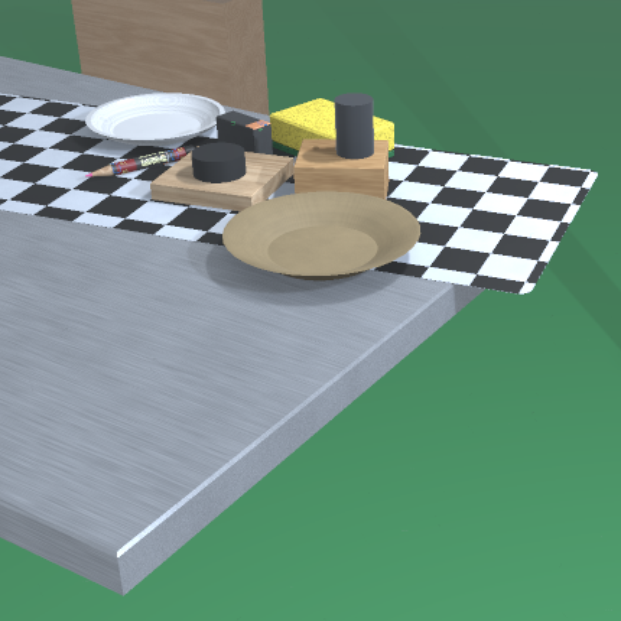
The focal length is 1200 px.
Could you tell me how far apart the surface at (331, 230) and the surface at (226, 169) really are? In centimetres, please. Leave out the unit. 11.8
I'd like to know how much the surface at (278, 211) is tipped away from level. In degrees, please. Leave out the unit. 26
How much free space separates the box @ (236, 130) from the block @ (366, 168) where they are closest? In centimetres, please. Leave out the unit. 6.1
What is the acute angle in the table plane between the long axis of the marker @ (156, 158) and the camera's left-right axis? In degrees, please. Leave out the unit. 31
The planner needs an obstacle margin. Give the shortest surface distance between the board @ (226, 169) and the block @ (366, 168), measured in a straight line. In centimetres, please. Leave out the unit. 1.5
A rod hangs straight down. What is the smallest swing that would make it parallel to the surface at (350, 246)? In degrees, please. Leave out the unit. 90
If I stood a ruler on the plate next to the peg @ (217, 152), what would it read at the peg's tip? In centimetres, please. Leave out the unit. 1.9
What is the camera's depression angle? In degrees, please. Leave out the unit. 29
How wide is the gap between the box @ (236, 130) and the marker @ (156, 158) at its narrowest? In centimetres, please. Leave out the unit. 2.6
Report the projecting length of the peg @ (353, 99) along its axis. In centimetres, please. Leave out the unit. 4.6
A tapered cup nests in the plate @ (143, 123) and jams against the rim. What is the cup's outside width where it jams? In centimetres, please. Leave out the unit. 12.1
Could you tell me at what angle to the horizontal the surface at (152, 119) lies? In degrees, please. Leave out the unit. 2
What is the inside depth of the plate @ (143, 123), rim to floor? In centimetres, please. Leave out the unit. 1.3
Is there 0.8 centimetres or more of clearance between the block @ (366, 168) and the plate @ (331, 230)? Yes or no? no
